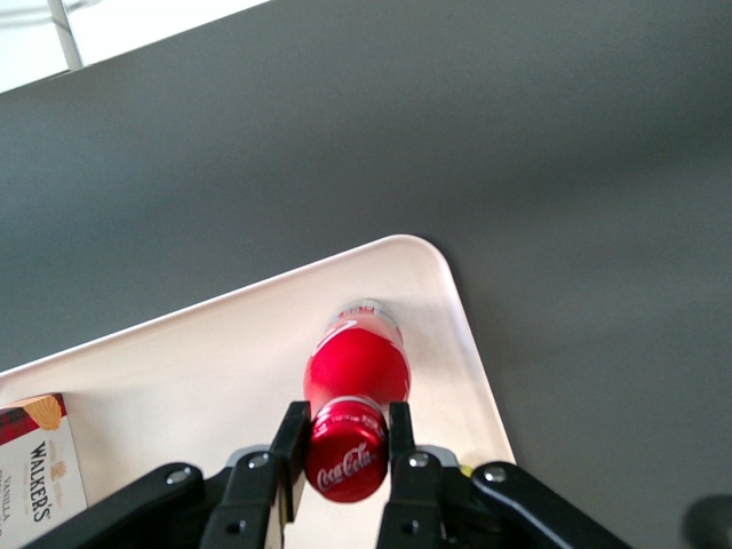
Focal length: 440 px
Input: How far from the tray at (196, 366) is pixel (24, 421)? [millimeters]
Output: 108 mm.
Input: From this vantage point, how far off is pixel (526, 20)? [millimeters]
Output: 308 mm.
